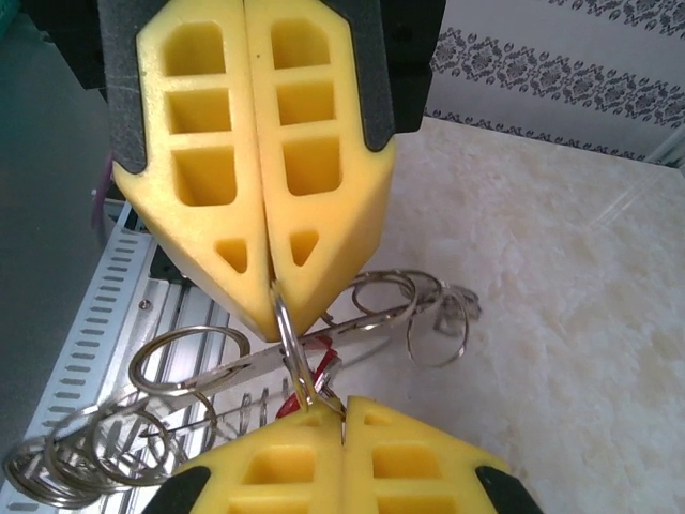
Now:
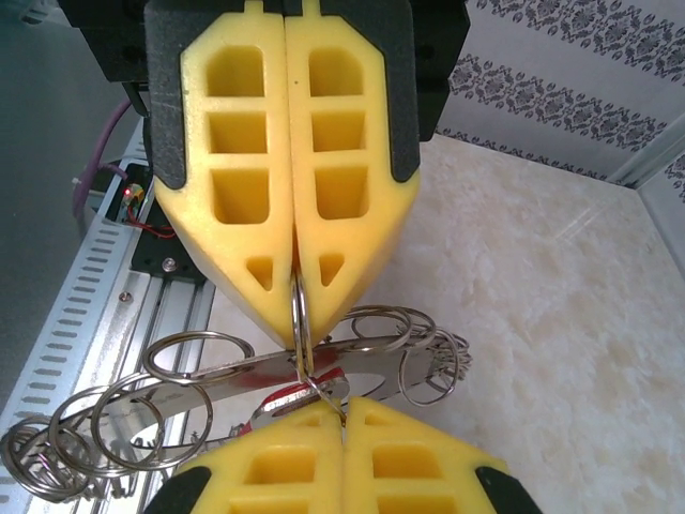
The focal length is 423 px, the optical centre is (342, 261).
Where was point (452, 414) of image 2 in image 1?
[482, 415]
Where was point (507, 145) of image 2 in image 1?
[534, 130]
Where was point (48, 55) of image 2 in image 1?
[68, 71]
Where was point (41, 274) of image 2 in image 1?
[64, 286]
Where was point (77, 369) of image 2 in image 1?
[100, 378]
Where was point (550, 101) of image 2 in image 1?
[578, 80]
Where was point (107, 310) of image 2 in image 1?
[128, 318]
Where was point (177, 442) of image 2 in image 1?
[199, 449]
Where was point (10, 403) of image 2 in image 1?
[37, 413]
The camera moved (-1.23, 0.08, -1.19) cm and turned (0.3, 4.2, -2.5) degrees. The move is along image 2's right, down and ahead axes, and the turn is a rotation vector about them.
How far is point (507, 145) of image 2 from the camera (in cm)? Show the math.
In image 1: (534, 130)
Lens distortion: small
With the camera's turn undone = (534, 130) rotated by (-0.3, -4.2, 2.5) degrees = (503, 144)
Parallax in x = 503 - 507 = -4 px, too small to triangulate
Estimated depth ≈ 78.1 cm
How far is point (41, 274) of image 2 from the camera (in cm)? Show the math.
In image 1: (64, 286)
Lens distortion: small
With the camera's turn undone = (64, 286) rotated by (-0.3, -4.2, 2.5) degrees = (16, 276)
Parallax in x = 16 - 41 = -25 px
Pixels from centre = 16 - 342 = -326 px
Depth = (focal length * move right - pixels from centre * move ahead) / parallax = (423 * (-1.23) - (-326) * (-1.19)) / (-25) = (-520.29 - 387.94) / (-25) = -908.23 / (-25) = 36.3 cm
